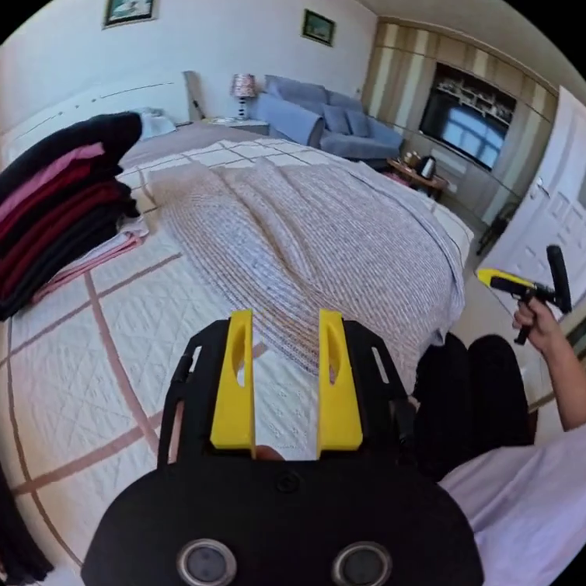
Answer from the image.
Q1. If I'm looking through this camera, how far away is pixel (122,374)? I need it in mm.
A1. Around 180 mm

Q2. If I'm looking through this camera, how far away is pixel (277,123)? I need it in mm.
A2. Around 1844 mm

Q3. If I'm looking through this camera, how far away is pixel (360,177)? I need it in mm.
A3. Around 673 mm

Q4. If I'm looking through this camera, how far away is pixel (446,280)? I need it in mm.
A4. Around 418 mm

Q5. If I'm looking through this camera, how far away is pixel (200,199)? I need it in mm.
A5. Around 441 mm

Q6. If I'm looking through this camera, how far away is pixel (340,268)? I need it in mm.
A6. Around 335 mm

